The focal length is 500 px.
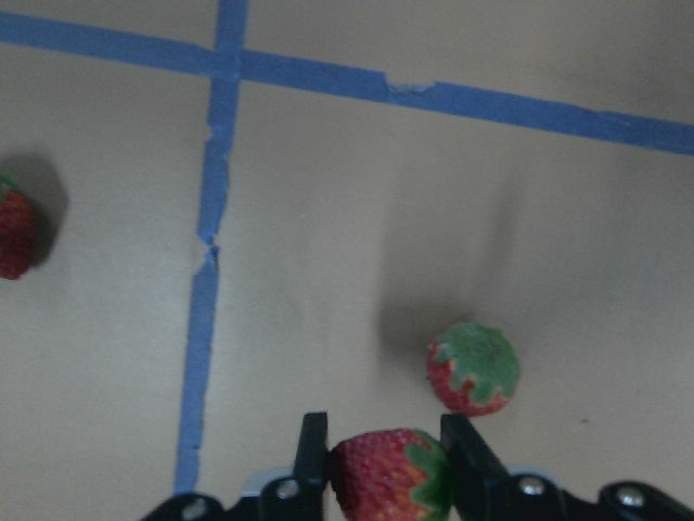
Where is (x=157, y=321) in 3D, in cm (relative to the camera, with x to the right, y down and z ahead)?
(-7.2, 2.3, 19.1)

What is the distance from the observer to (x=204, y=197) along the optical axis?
0.180 metres

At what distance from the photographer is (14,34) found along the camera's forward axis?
170mm

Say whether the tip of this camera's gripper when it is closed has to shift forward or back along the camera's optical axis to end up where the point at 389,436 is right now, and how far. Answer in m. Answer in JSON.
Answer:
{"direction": "back", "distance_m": 0.027}

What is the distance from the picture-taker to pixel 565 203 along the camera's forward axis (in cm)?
17.7

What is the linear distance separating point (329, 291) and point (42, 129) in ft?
0.382

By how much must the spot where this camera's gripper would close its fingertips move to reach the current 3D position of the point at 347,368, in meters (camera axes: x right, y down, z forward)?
(-0.012, -0.017, 0.033)

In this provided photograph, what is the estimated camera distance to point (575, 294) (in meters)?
0.184

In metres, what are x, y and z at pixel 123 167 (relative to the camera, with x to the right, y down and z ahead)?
(-0.080, -0.034, 0.179)

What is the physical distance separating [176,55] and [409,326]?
125 millimetres

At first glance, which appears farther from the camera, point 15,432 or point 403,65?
point 15,432

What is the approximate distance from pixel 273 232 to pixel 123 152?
0.060 m

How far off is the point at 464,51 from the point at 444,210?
2.09 inches

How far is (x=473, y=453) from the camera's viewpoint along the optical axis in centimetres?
12.9

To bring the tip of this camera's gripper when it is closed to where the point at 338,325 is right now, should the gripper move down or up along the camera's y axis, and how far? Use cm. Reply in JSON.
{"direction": "up", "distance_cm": 3.4}

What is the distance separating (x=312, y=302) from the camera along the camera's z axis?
18.8 cm

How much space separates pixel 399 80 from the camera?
16.9 cm

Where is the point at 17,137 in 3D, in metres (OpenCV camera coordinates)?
(-0.117, -0.044, 0.178)

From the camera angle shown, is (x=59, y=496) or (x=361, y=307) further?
(x=59, y=496)

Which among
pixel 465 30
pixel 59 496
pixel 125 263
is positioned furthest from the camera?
pixel 59 496

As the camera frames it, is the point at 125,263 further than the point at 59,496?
No

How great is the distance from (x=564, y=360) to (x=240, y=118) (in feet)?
0.486

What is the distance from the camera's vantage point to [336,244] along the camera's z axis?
183 mm

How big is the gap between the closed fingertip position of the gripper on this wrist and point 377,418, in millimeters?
37

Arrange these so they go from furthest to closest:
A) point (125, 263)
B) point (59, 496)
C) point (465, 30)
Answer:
1. point (59, 496)
2. point (125, 263)
3. point (465, 30)

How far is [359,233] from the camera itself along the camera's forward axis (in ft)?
0.595

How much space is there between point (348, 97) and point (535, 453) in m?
0.153
